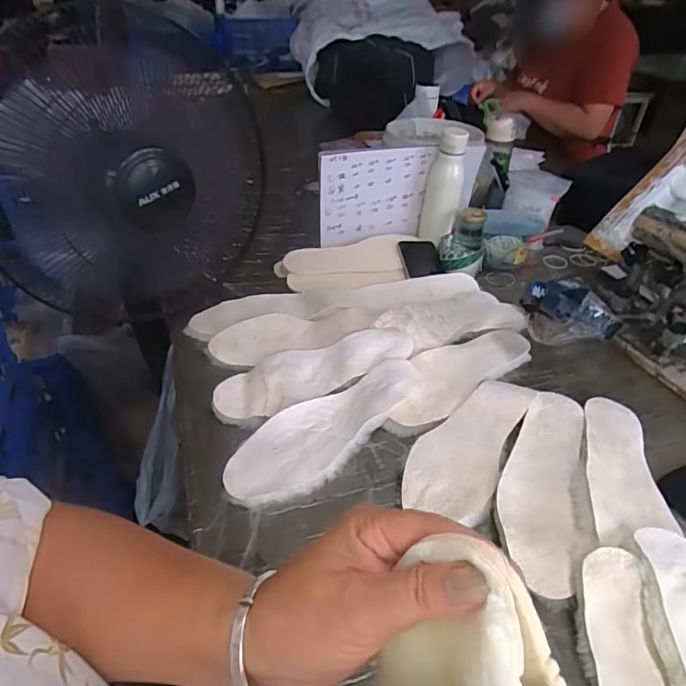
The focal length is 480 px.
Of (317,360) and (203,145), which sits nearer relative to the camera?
(317,360)

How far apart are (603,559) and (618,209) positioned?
63.3 centimetres

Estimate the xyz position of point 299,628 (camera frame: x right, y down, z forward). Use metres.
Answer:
(-0.020, 0.127, 0.215)

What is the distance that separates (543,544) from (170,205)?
0.645 metres

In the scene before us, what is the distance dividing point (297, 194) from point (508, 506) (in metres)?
0.928

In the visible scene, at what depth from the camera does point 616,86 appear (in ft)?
4.561

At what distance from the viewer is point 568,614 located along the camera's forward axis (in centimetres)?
42.9

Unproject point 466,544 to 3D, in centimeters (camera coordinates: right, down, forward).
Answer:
(5.1, 8.3, 19.8)

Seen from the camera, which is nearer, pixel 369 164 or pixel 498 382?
pixel 498 382

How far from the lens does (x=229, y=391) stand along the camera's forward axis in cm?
60.5

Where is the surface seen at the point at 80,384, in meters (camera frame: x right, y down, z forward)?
(-0.556, 0.088, 1.019)

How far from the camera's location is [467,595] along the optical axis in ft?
0.621

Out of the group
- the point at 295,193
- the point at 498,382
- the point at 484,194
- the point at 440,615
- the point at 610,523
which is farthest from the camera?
the point at 295,193

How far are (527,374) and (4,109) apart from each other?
1.318 m

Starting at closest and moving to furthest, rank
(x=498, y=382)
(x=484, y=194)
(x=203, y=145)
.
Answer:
(x=498, y=382), (x=203, y=145), (x=484, y=194)

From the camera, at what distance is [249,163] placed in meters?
0.792

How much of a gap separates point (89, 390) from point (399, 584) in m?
0.999

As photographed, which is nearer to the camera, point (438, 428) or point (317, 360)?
point (438, 428)

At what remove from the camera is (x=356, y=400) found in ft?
2.002

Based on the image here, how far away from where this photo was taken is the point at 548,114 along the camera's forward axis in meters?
1.452

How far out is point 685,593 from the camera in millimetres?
419

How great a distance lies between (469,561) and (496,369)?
0.510m

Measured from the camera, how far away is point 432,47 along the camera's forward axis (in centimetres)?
164.3
